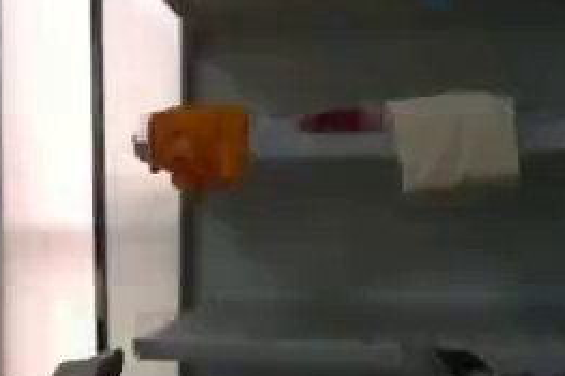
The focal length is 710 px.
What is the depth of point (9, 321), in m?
2.064
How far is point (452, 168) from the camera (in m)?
1.175
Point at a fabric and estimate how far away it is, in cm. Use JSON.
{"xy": [454, 134], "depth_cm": 117.6}
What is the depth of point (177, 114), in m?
1.277
